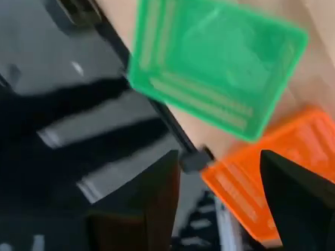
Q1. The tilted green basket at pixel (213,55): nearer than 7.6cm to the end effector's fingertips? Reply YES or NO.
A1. NO

